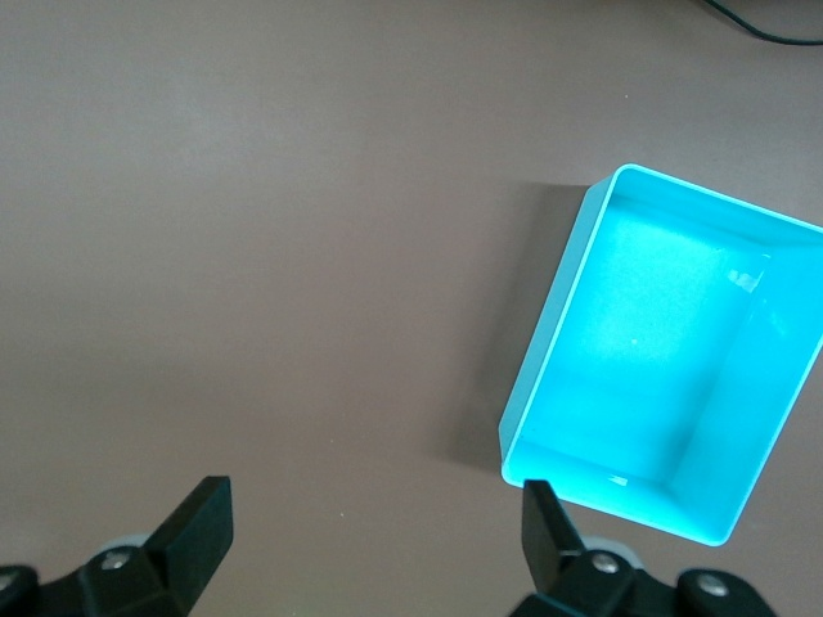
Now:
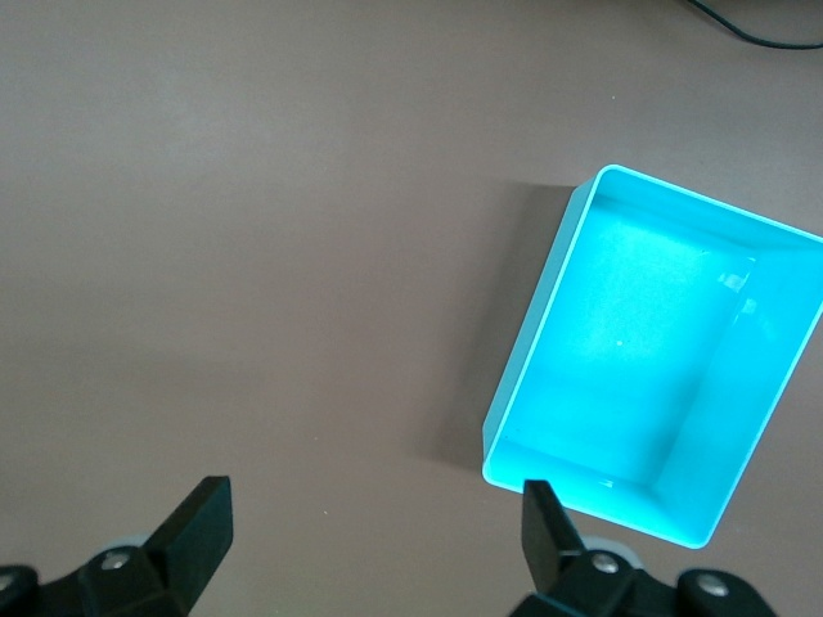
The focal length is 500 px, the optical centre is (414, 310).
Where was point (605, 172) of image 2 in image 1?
[621, 172]
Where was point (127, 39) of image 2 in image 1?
[141, 44]
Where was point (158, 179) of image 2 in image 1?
[173, 184]
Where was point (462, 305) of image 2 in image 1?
[477, 305]
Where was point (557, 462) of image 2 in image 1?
[574, 461]
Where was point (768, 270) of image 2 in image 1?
[783, 267]
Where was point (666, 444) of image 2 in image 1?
[682, 441]
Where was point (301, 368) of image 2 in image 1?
[317, 370]
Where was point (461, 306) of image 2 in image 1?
[475, 307]
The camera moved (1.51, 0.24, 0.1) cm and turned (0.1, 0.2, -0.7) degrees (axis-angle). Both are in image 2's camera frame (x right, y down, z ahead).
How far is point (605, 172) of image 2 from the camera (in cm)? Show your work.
Match in image 1: (621, 172)
Lens distortion: small
With the camera's turn undone = (621, 172) rotated by (-0.1, -0.2, 0.7) degrees = (621, 176)
Shift in x = 621 - 605 = 16 px
Pixels from centre = 621 - 414 = 207 px
Depth = (focal length * move right - pixels from centre * move ahead) / shift = (500 * 1.51 - 207 * 0.1) / 16 = (755 - 20.7) / 16 = 734.3 / 16 = 45.9 cm
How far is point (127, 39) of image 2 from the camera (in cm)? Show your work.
Match in image 1: (141, 44)
Lens distortion: small
With the camera's turn undone = (141, 44) rotated by (-0.1, -0.2, 0.7) degrees = (142, 41)
Shift in x = 142 - 127 = 15 px
Pixels from centre = 142 - 414 = -272 px
Depth = (focal length * move right - pixels from centre * move ahead) / shift = (500 * 1.51 - (-272) * 0.1) / 15 = (755 - (-27.2)) / 15 = 782.2 / 15 = 52.1 cm
